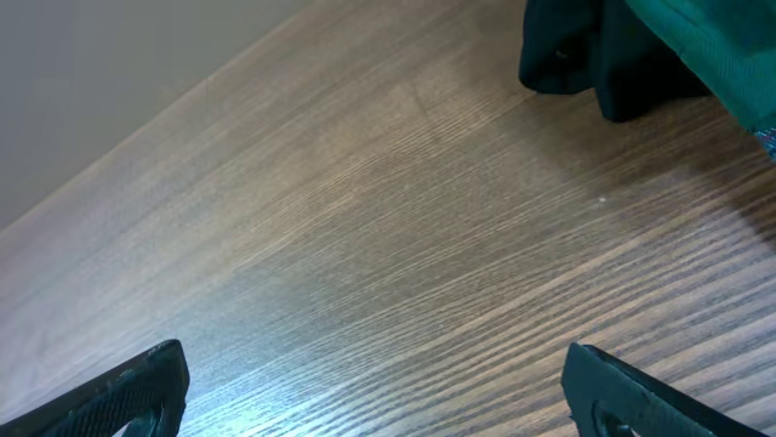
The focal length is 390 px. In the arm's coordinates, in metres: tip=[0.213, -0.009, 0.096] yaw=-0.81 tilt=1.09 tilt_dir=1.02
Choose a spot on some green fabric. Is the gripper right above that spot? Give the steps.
Green fabric: pixel (718, 32)
Where the gripper would land: (490, 420)
Error right in the image ≈ 0.116 m
Error up in the image ≈ 0.112 m
Image right, in the arm's axes = (cos(yaw), sin(yaw)) = (cos(-0.81), sin(-0.81)) = (0.689, -0.724)
Image up, in the arm's axes = (-sin(yaw), cos(yaw)) = (0.724, 0.689)
Move = error right · image right + error up · image up = 0.116 · (0.689, -0.724) + 0.112 · (0.724, 0.689) = (0.161, -0.007) m
New position = tip + move = (0.213, -0.009) + (0.161, -0.007) = (0.374, -0.016) m
Distance to move = √(0.161² + (-0.007)²) = 0.161 m
Lined up (within 0.02 m)? 0.161 ≥ 0.02, so no
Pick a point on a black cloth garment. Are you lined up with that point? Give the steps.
Black cloth garment: pixel (591, 47)
Where the gripper would land: (490, 420)
Error right in the image ≈ 0.091 m
Error up in the image ≈ 0.181 m
Image right, in the arm's axes = (cos(yaw), sin(yaw)) = (cos(-0.81), sin(-0.81)) = (0.689, -0.724)
Image up, in the arm's axes = (-sin(yaw), cos(yaw)) = (0.724, 0.689)
Move = error right · image right + error up · image up = 0.091 · (0.689, -0.724) + 0.181 · (0.724, 0.689) = (0.194, 0.059) m
New position = tip + move = (0.213, -0.009) + (0.194, 0.059) = (0.407, 0.050) m
Distance to move = √(0.194² + 0.059²) = 0.203 m
Lined up (within 0.02 m)? 0.203 ≥ 0.02, so no
